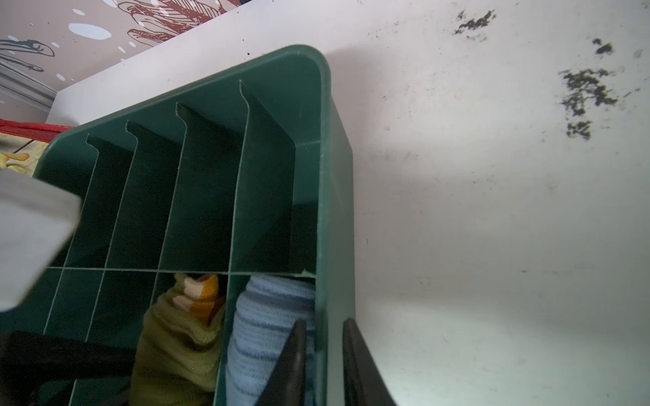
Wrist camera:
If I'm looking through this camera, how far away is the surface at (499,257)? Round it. around 14cm
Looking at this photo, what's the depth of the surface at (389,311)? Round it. around 15cm
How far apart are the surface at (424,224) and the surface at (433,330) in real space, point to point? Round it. around 6cm
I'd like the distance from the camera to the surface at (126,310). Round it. around 18cm
